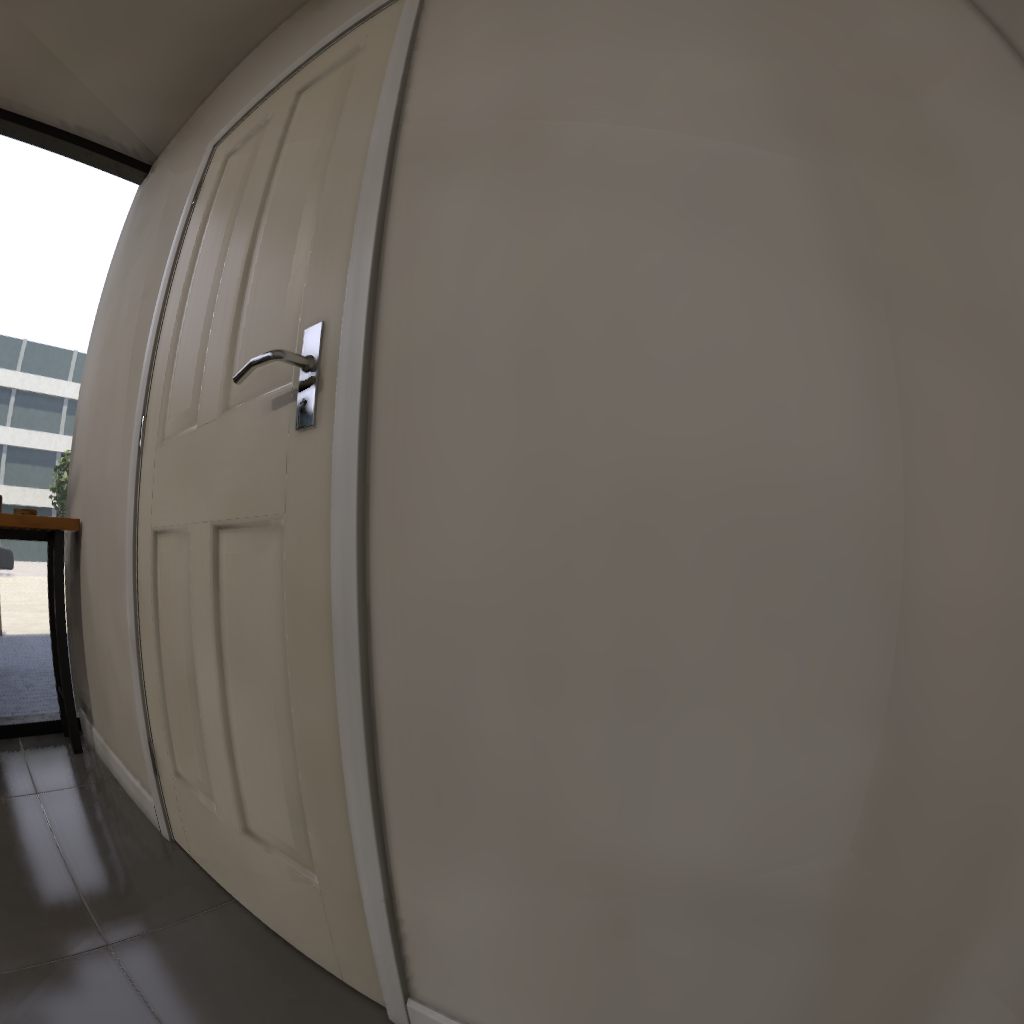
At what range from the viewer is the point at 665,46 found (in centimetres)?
38.4

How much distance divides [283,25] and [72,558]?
2206 millimetres

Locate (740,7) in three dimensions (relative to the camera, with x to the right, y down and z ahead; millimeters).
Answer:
(277, -611, 333)

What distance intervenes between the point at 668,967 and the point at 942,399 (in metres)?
0.56

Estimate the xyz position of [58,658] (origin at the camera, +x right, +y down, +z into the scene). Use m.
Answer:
(-1.647, 0.532, 1.225)

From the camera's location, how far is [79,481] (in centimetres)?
141.2

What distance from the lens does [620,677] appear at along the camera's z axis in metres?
0.39

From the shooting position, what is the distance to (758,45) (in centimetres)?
32.8

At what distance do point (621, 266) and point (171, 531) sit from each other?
37.28 inches

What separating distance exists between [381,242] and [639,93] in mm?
369

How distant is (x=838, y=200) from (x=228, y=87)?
212.3 cm

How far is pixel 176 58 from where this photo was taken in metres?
1.07

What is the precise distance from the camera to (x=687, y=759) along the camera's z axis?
0.35m

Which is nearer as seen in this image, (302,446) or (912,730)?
(912,730)

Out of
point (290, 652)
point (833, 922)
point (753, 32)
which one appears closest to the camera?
point (833, 922)

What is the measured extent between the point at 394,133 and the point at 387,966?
1.21 metres

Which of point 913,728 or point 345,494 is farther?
point 345,494

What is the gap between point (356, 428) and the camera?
21.15 inches

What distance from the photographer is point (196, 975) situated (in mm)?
475

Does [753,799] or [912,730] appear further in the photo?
[753,799]

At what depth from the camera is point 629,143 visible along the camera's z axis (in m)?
0.41

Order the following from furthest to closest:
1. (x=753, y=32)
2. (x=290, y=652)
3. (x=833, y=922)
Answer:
(x=290, y=652) → (x=753, y=32) → (x=833, y=922)

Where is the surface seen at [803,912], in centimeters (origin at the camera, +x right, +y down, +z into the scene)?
(24.9, 34.2, 27.6)
